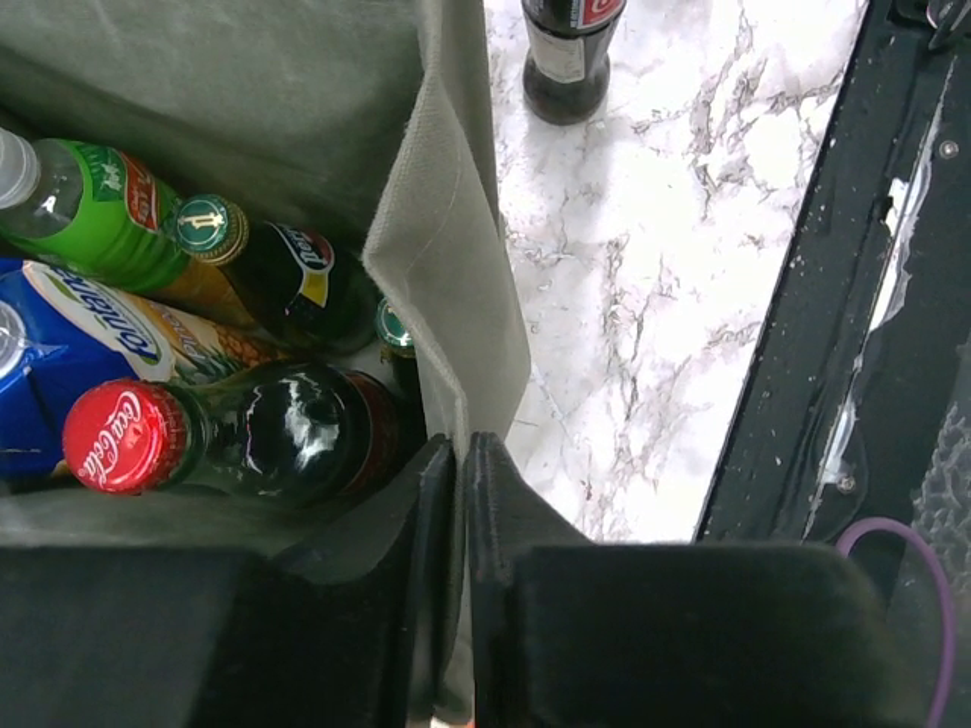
**How much distance separates the camera from the limp bag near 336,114? Use centimeters. Round it. Tell me briefly.**
Maybe 23 cm.

**how far ahead of the gripper tips is the green cap near 210,223 along its axis
Use centimeters. Round it. Tell me briefly.**
12 cm or so.

**For alignment with the white cap near 25,158, what lateral step should the arm take? Use centimeters. Round it. Tell me briefly.**
17 cm left or so.

